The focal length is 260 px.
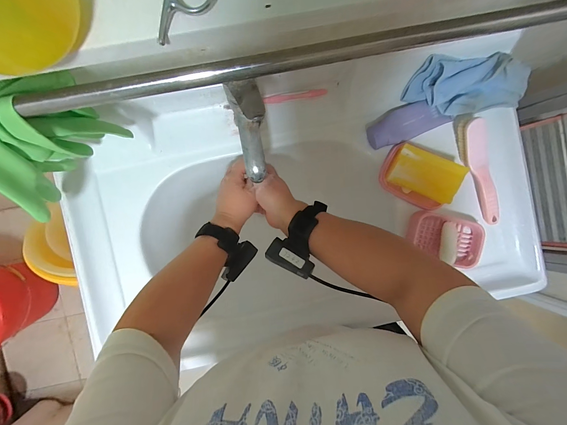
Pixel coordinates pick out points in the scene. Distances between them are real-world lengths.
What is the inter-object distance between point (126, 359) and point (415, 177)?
0.480 metres

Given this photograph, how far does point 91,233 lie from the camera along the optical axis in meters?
0.442

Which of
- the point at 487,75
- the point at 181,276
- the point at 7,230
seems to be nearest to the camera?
the point at 181,276

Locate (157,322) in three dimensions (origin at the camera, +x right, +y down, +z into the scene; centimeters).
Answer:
(-14.1, 12.3, 29.2)

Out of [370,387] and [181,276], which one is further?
[181,276]

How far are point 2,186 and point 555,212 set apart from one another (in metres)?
1.069

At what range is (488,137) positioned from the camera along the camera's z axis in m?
0.464

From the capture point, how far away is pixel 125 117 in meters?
0.406

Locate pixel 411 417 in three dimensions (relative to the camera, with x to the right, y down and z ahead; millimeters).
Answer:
(84, 134, 172)

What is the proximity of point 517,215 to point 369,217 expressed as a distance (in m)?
0.251

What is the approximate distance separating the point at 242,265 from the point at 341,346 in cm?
22.3

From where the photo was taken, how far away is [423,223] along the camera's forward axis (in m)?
0.488

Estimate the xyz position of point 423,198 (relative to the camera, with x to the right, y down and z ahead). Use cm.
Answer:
(25.3, -2.6, 47.5)

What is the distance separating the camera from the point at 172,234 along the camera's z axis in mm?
508

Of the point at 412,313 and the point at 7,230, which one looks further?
the point at 7,230

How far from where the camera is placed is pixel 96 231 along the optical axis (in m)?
0.447

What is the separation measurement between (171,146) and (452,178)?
491 millimetres

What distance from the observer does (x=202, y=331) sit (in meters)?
0.483

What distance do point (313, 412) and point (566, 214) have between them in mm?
818

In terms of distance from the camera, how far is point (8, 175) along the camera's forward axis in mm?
283

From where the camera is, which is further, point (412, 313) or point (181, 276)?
point (181, 276)

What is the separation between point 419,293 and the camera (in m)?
0.263

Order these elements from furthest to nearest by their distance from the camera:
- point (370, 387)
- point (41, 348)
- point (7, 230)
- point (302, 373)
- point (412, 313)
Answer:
point (41, 348), point (7, 230), point (412, 313), point (302, 373), point (370, 387)
